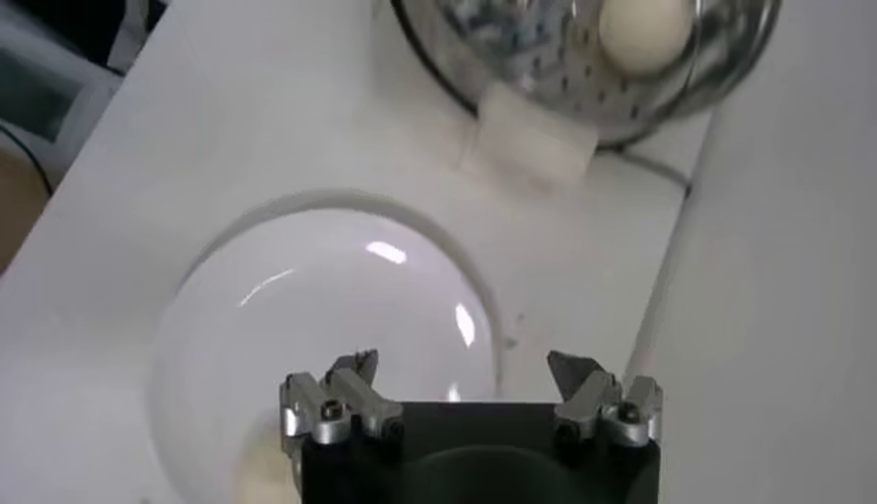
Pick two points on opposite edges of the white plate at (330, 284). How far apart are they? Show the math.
True size ~ 30.7 cm
Edge pixels: (149, 400), (464, 276)
Size in pixels = sqrt((464 - 149)**2 + (400 - 276)**2) = 339 px
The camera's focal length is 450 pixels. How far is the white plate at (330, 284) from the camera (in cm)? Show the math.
Depth = focal length * true size / size in pixels = 450 * 30.7 / 339 = 40.8 cm
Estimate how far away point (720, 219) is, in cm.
50.7
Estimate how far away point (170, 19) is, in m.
0.415
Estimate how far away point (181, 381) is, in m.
0.397
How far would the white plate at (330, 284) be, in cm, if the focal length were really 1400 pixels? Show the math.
Depth = focal length * true size / size in pixels = 1400 * 30.7 / 339 = 126.8 cm
